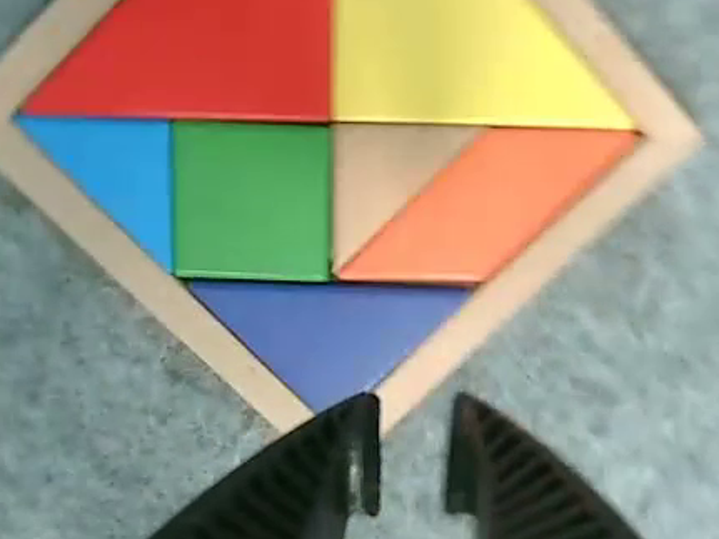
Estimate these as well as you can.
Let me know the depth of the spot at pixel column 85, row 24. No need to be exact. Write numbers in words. Seventeen centimetres
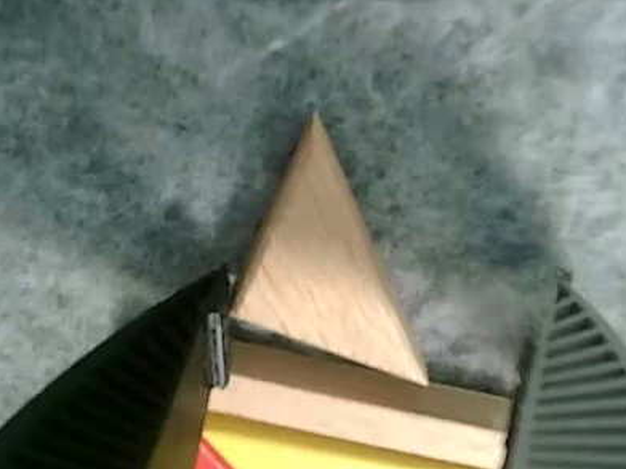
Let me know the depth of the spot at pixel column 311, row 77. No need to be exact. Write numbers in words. Eleven centimetres
